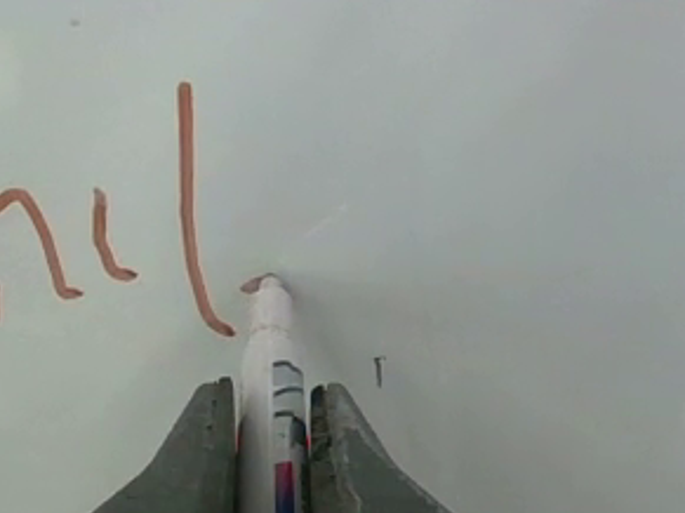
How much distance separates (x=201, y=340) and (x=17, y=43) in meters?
0.065

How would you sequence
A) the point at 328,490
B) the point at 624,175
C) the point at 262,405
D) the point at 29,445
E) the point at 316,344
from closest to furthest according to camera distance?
the point at 328,490 → the point at 262,405 → the point at 624,175 → the point at 316,344 → the point at 29,445

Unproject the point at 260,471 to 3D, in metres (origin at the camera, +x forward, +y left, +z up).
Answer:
(0.121, 0.010, -0.026)

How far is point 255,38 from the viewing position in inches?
6.85

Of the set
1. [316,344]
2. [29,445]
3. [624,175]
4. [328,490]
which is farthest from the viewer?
[29,445]

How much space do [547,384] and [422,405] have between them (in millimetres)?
22

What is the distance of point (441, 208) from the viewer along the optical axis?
0.569 ft

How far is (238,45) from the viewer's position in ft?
0.574

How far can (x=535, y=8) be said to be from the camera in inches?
6.39

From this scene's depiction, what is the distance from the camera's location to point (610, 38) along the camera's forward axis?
160 mm

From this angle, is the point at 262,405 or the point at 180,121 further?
the point at 180,121

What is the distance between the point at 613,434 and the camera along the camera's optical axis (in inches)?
6.95

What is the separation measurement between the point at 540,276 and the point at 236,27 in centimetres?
6.6

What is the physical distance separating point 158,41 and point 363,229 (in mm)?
49

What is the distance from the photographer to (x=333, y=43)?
17.1 cm

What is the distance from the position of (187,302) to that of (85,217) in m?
0.025

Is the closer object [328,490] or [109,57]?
[328,490]

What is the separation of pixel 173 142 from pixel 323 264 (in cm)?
3.5

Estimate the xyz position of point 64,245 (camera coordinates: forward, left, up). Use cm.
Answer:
(19.6, 5.4, 0.2)

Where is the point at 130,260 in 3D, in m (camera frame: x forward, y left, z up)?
(0.193, 0.041, -0.001)

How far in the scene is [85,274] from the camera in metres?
0.197

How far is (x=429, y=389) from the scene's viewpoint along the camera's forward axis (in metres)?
0.182

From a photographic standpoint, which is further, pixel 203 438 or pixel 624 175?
pixel 624 175
